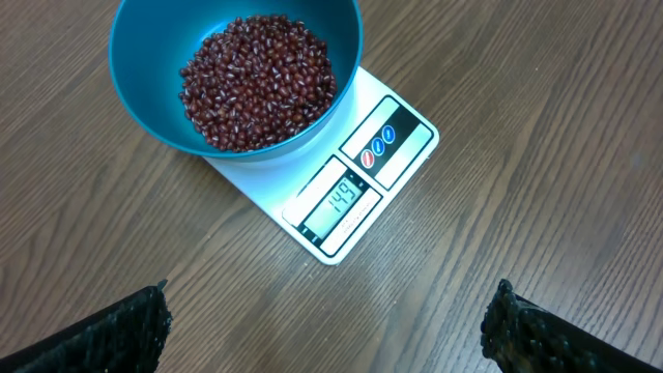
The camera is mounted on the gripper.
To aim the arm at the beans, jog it 5.6 centimeters left and 3.1 centimeters up.
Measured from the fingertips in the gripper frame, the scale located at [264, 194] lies 5.6 centimeters left, 5.5 centimeters down and 17.7 centimeters forward.
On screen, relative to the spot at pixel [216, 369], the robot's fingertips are higher.
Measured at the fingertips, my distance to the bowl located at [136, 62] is 23.3 centimeters.
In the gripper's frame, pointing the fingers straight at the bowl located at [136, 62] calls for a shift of 13.9 centimeters left and 4.8 centimeters up.
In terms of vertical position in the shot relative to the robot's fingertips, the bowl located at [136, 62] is further up.
